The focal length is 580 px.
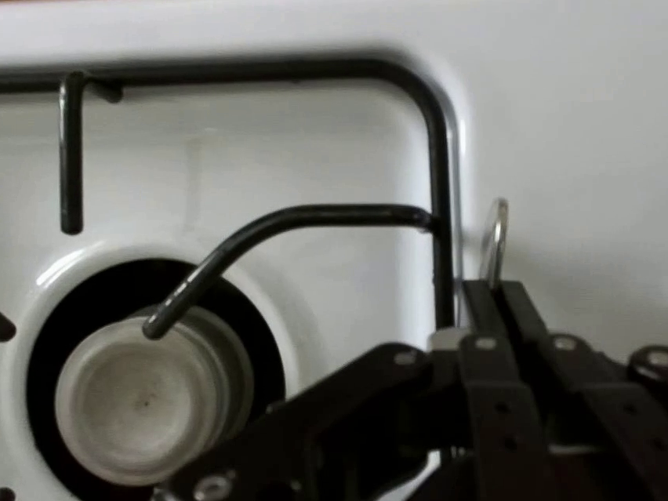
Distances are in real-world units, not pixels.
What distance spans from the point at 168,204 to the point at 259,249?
0.127 ft

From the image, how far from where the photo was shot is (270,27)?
0.659 feet

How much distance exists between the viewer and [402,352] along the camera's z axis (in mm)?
121

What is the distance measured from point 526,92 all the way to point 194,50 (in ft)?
0.38

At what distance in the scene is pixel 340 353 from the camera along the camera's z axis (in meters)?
0.21

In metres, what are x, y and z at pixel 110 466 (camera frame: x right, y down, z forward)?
(-0.079, 0.077, 0.211)

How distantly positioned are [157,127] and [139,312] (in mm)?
72

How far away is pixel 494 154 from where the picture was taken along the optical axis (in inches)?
7.45

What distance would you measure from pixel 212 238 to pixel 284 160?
0.134 feet

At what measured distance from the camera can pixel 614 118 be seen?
18.3 centimetres

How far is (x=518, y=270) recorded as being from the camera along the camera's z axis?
0.612 ft

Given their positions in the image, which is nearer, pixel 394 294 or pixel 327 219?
pixel 327 219

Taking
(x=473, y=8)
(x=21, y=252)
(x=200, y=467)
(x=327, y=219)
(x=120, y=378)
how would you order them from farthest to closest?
(x=21, y=252)
(x=120, y=378)
(x=473, y=8)
(x=327, y=219)
(x=200, y=467)

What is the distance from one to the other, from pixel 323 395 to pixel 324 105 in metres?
0.13

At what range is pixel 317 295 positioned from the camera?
8.57 inches

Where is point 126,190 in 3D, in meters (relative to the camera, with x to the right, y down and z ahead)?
(-0.078, -0.023, 0.227)

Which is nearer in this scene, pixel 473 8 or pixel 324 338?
pixel 473 8

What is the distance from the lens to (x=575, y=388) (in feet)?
0.34

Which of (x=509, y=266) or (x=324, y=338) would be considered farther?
(x=324, y=338)

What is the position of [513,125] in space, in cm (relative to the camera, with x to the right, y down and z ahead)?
(6.0, -4.2, 18.8)

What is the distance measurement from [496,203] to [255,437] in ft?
0.40

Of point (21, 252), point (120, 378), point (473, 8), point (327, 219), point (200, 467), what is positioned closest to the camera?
point (200, 467)

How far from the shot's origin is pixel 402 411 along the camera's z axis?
4.59 inches
